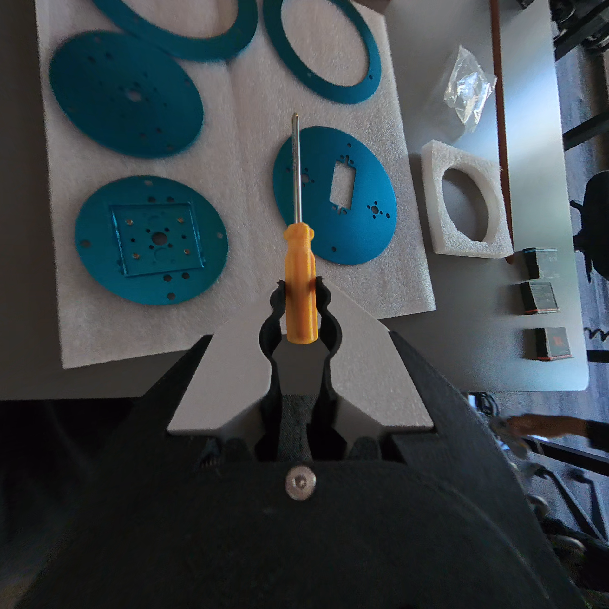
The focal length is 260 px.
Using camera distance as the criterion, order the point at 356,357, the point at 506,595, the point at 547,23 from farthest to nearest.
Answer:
the point at 547,23
the point at 356,357
the point at 506,595

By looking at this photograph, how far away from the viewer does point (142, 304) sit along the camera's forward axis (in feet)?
0.50

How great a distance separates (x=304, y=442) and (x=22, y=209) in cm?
94.0

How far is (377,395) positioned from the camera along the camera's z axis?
72 millimetres

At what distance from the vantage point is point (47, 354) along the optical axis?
0.13m

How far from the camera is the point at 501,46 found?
37.5 centimetres

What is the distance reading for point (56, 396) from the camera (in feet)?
0.44

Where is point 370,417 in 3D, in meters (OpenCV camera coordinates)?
(0.017, 0.029, 0.066)

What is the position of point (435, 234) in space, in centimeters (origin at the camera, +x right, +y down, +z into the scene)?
(13.3, -7.1, 25.9)

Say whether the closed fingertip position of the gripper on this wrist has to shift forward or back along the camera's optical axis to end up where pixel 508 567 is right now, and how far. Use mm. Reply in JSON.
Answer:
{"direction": "back", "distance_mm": 113}

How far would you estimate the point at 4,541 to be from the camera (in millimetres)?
217

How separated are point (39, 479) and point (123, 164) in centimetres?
29.3

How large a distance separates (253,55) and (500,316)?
13.84 inches

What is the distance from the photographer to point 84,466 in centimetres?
25.4

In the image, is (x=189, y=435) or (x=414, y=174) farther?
(x=414, y=174)

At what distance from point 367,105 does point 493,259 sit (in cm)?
22.2

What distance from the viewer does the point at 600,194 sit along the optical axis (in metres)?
1.11

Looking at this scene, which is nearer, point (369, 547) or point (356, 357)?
point (369, 547)

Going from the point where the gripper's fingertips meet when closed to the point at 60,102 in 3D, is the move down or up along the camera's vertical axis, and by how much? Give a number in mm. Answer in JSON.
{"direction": "up", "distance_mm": 101}

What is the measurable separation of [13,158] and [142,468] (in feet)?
0.61

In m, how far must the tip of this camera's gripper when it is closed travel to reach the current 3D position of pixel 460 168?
0.27

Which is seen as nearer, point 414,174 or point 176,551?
point 176,551

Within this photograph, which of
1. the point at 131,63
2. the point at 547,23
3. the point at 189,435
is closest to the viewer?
the point at 189,435

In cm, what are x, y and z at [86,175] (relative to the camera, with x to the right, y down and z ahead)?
(-12.6, -7.5, 14.8)

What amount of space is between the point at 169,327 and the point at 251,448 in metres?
0.11

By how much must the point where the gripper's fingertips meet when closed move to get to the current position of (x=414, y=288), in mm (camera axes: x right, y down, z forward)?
(106, -2, 89)

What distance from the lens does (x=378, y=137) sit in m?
0.25
